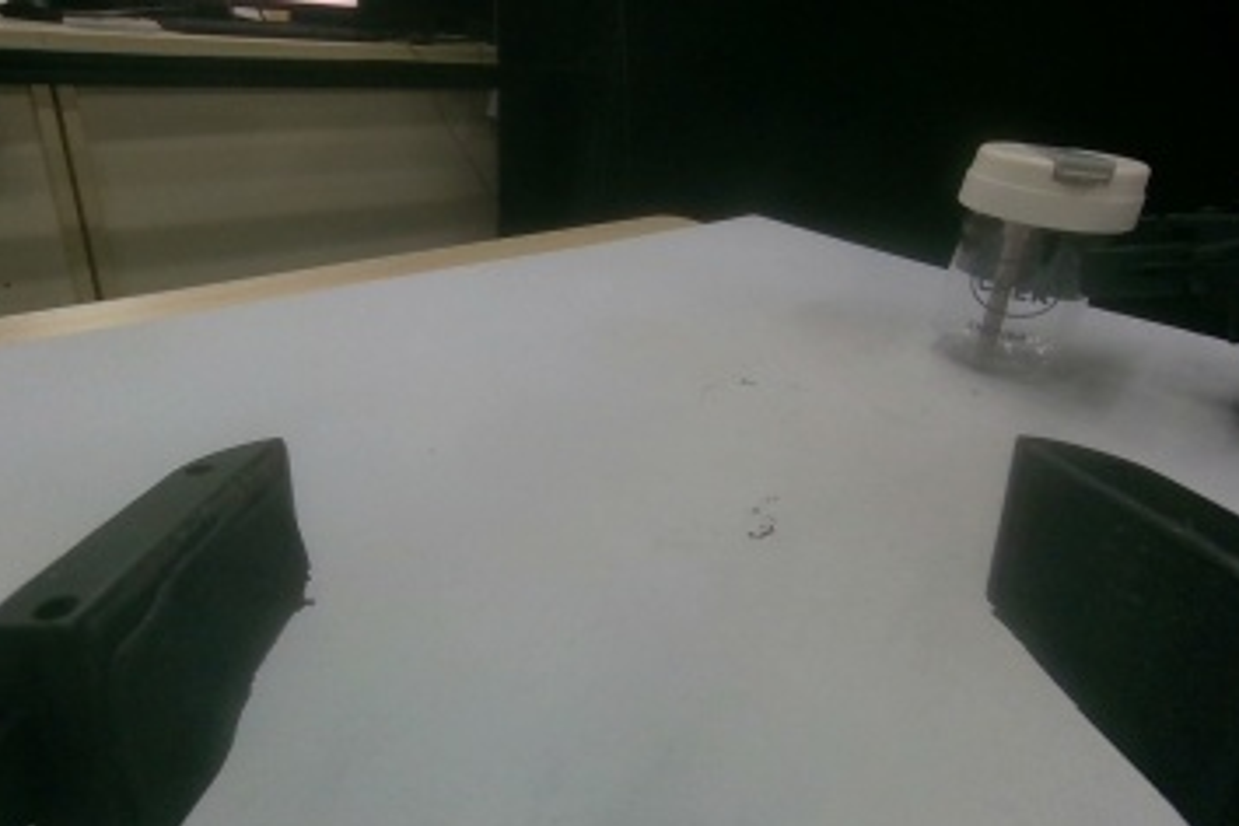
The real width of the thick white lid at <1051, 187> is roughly 0.037 meters.
